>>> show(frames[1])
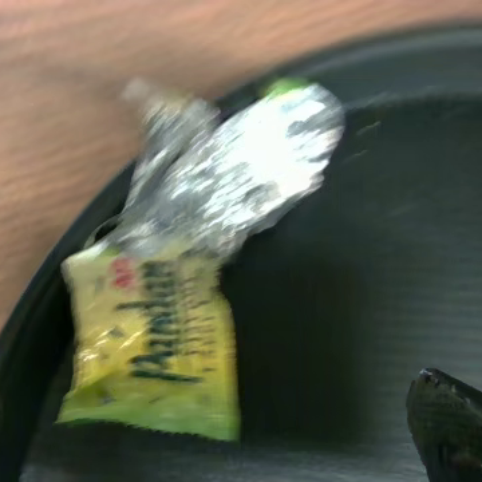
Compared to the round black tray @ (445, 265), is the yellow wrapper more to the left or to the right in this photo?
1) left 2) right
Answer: 1) left
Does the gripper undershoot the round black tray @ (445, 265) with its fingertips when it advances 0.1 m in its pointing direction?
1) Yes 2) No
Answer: 2) No
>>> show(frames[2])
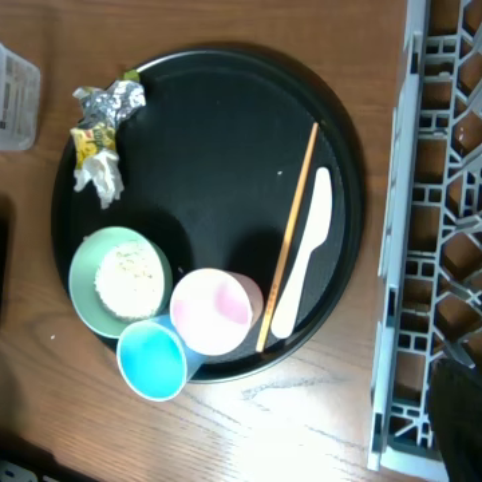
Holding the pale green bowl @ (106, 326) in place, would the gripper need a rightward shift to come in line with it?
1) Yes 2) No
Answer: 2) No
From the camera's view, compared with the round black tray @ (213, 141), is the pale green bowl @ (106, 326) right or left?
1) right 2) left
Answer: 2) left
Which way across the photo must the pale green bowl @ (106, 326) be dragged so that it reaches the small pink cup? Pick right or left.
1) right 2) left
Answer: 1) right
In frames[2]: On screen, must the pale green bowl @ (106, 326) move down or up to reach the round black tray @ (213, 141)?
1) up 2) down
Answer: 1) up
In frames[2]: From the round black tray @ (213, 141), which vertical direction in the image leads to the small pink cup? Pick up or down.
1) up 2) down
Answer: 2) down
